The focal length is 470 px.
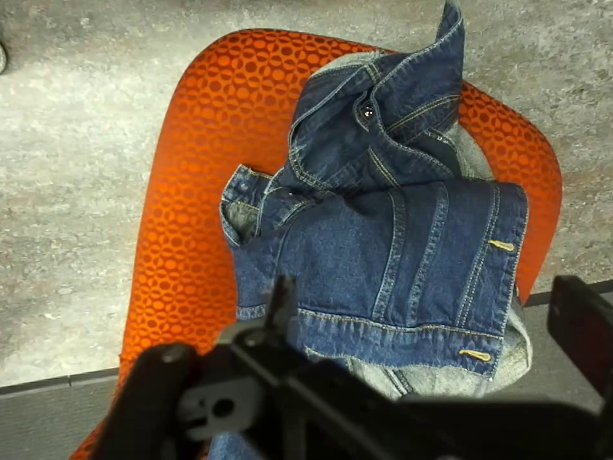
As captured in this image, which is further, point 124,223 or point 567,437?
point 124,223

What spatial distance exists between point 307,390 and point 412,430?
0.073 ft

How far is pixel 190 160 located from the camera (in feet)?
1.757

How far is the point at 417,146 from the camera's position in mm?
493

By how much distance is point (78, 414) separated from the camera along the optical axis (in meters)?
1.297

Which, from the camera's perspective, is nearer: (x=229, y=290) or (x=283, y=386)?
(x=283, y=386)

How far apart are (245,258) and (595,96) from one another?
3.526 feet

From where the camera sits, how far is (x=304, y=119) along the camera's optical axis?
50.7 cm

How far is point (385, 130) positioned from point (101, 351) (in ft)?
3.482

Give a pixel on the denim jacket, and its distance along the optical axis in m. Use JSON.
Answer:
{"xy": [379, 249], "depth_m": 0.404}

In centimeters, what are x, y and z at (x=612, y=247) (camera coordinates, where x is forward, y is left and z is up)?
(122.9, -83.0, -4.8)

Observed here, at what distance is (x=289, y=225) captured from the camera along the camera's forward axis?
42.2 centimetres

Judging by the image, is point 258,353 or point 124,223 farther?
point 124,223

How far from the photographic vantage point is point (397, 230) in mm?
407

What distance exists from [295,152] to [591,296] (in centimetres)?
40.6

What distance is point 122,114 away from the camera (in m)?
1.067

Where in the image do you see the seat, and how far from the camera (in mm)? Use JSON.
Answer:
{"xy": [195, 211], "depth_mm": 550}

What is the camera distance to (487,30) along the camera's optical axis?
105.2 cm

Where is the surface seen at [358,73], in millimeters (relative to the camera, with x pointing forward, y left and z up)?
(484, -54, 163)
